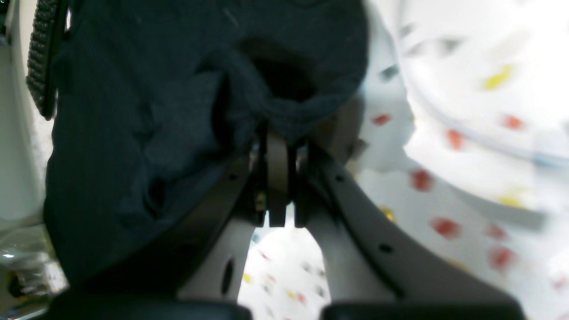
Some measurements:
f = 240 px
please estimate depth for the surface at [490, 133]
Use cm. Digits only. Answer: 9.9
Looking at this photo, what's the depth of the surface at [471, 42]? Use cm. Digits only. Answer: 9.8
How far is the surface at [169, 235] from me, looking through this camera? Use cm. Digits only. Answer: 6.1
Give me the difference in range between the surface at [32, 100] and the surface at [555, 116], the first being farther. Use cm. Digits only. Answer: 41.8
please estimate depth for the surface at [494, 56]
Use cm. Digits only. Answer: 9.5
